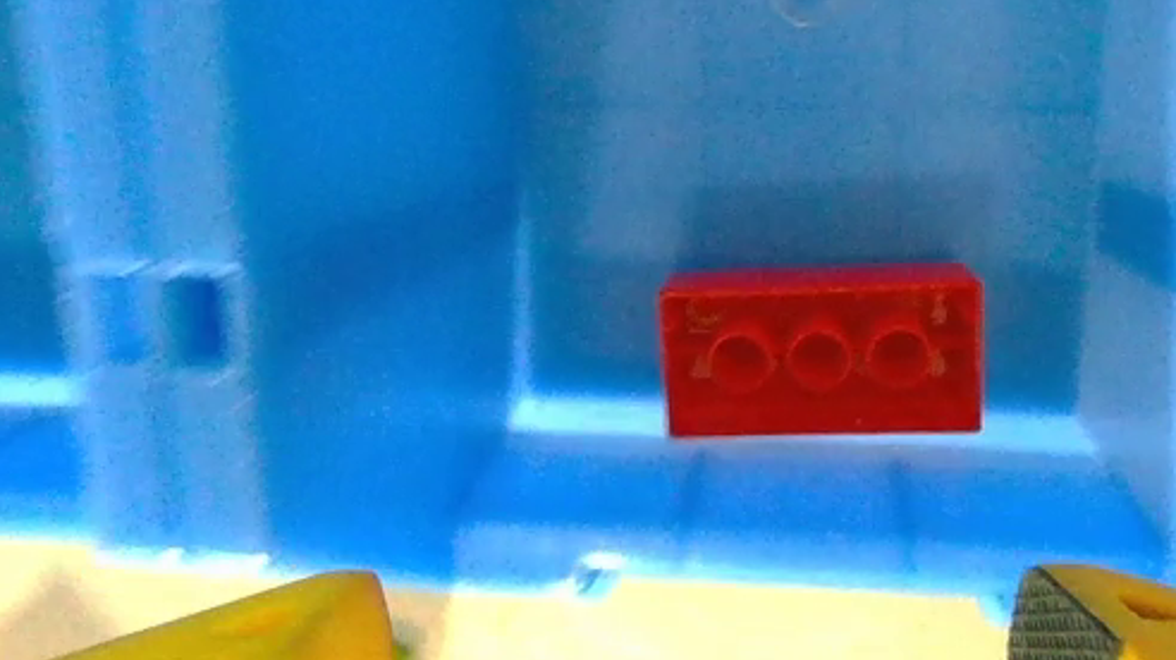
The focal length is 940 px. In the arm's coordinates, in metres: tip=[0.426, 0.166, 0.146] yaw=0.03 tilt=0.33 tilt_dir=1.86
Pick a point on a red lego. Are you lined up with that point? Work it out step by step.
Red lego: pixel (849, 347)
Where the gripper would land: (742, 368)
Error right in the image: about 0.022 m
Error up in the image: about 0.005 m
Image right, in the arm's axes = (cos(yaw), sin(yaw)) = (cos(0.03), sin(0.03)) = (1.000, 0.030)
Image up, in the arm's axes = (-sin(yaw), cos(yaw)) = (-0.030, 1.000)
Move = error right * image right + error up * image up = 0.022 * (1.000, 0.030) + 0.005 * (-0.030, 1.000) = (0.022, 0.006) m
Goal = tip + move = (0.426, 0.166) + (0.022, 0.006) = (0.448, 0.172) m
Length of the move = sqrt(0.022^2 + 0.006^2) = 0.023 m
Lined up (within 0.02 m)? 0.023 >= 0.02, so no
